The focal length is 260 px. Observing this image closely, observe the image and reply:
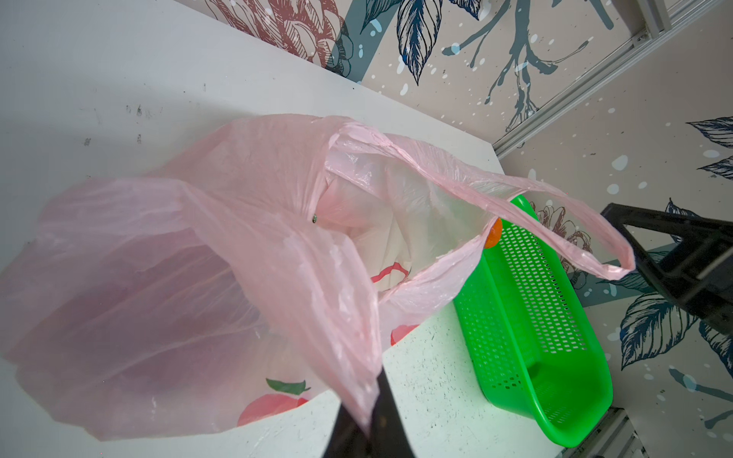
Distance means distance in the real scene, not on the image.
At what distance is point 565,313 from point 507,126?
56.9 centimetres

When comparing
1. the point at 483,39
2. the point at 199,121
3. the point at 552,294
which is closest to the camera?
the point at 199,121

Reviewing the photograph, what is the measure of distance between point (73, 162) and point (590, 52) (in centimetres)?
98.7

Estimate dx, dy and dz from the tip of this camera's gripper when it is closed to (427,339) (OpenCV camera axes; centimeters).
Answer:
(9.2, 11.0, 28.7)

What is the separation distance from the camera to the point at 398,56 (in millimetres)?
561

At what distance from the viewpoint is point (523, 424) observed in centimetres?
41.7

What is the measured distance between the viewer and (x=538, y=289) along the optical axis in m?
0.523

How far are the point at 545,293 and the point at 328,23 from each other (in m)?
0.641

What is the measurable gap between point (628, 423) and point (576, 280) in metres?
0.307

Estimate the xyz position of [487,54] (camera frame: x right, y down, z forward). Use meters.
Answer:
(0.287, -0.370, 0.604)

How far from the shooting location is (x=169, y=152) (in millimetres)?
293

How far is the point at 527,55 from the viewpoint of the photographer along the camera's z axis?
62.5 centimetres

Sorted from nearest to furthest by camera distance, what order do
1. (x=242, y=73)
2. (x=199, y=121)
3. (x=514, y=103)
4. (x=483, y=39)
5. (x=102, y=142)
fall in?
(x=102, y=142) < (x=199, y=121) < (x=242, y=73) < (x=483, y=39) < (x=514, y=103)

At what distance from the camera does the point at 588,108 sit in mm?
701

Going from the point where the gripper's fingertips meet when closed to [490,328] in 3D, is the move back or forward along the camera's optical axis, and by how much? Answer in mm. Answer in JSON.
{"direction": "forward", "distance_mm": 281}

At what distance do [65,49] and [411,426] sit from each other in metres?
0.559

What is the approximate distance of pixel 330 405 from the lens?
0.273 metres

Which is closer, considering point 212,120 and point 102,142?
point 102,142

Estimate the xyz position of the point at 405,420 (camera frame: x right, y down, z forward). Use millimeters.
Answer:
(48, 223, 312)

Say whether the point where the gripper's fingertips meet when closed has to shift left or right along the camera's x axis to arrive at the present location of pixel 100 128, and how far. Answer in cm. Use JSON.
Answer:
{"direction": "left", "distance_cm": 27.3}

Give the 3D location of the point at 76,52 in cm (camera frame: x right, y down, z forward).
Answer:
(-31.9, -17.7, 28.3)

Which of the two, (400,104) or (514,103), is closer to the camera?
(400,104)

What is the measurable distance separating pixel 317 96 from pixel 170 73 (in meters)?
0.221

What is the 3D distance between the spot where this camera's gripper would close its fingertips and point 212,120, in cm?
36.3

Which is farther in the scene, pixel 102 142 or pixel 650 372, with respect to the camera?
pixel 650 372

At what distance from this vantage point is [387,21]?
49.7cm

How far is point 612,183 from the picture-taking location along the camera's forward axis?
2.124ft
